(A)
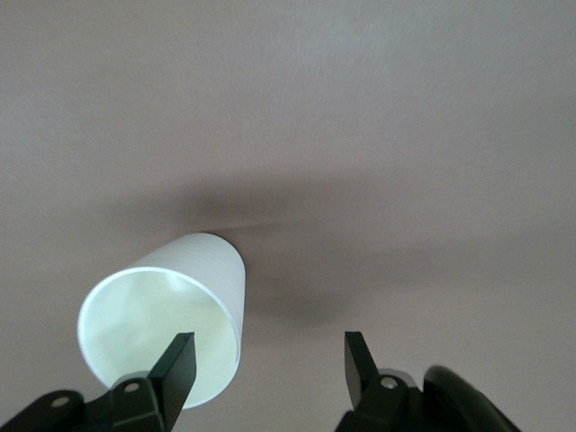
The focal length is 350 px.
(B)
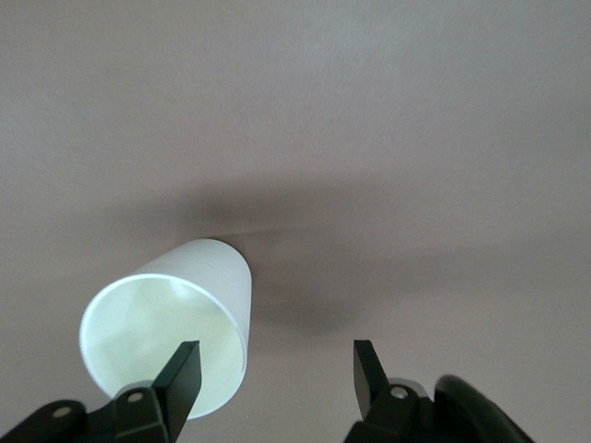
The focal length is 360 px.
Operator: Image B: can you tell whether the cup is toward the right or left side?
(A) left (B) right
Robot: (A) left
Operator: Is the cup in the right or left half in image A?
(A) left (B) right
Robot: (A) left
